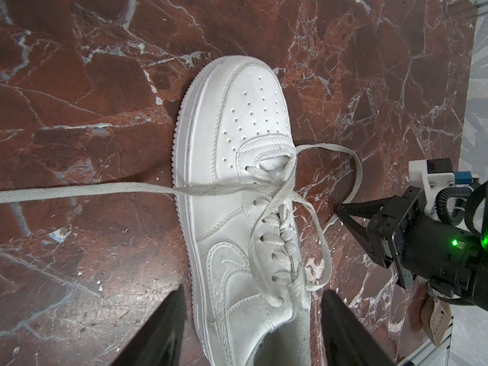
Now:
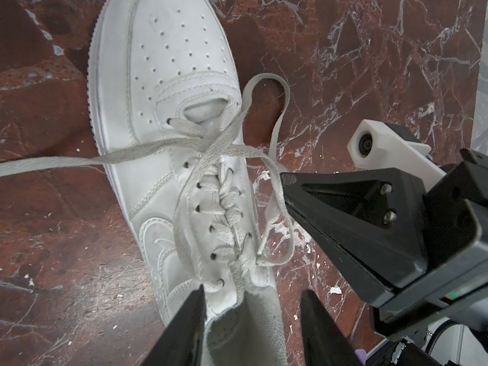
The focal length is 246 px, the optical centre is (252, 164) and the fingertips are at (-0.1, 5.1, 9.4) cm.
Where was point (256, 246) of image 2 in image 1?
[304, 273]
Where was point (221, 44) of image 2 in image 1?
[285, 114]
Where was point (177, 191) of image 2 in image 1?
[246, 222]
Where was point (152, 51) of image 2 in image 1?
[240, 115]
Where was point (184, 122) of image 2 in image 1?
[258, 170]
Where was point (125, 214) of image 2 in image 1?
[192, 236]
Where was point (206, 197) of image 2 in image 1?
[269, 230]
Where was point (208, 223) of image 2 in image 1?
[270, 251]
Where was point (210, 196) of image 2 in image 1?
[273, 230]
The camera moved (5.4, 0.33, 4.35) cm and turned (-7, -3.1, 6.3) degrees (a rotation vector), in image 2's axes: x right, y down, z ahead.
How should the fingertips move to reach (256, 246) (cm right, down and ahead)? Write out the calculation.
Same point in image 1: (304, 273)
Lens distortion: small
Corrected for the turn = (304, 273) rotated by (7, 3.1, -6.3) degrees = (325, 233)
Disparity in x = 325 - 256 = 69 px
Pixels from centre = 325 - 252 = 73 px
Depth = (focal length · move right - pixels from centre · move ahead) / disparity = (246 · 5.4 - 73 · 4.35) / 69 = (1328.4 - 317.55) / 69 = 1010.85 / 69 = 14.7 cm
Right of the camera ≈ 0.3 cm
Down from the camera ≈ 4.5 cm
From the fingertips = (right, down, depth) - fingertips = (0.3, 4.5, 14.7) - (-0.1, 5.1, 9.4) = (0.4, -0.6, 5.3) cm
Between the fingers? no
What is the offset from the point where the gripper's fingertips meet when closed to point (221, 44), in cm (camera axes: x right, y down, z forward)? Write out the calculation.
Same point in image 1: (285, 114)
Lens distortion: small
Corrected for the turn = (285, 114) rotated by (7, 3.1, -6.3) degrees = (292, 77)
Disparity in x = 292 - 221 = 71 px
Pixels from centre = 292 - 252 = 40 px
Depth = (focal length · move right - pixels from centre · move ahead) / disparity = (246 · 5.4 - 40 · 4.35) / 71 = (1328.4 - 174) / 71 = 1154.4 / 71 = 16.3 cm
Right of the camera ≈ -2.0 cm
Down from the camera ≈ -7.4 cm
From the fingertips = (right, down, depth) - fingertips = (-2.0, -7.4, 16.3) - (-0.1, 5.1, 9.4) = (-1.9, -12.5, 6.9) cm
Between the fingers? no
